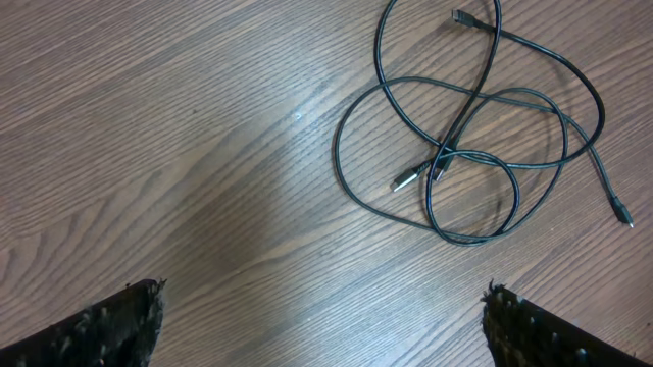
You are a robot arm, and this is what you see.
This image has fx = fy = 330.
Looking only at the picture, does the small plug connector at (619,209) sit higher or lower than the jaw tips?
higher
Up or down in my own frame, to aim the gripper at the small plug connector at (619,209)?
down
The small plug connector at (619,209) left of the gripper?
no
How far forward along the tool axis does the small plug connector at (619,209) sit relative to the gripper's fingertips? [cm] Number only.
24.9
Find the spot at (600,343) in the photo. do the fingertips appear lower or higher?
higher
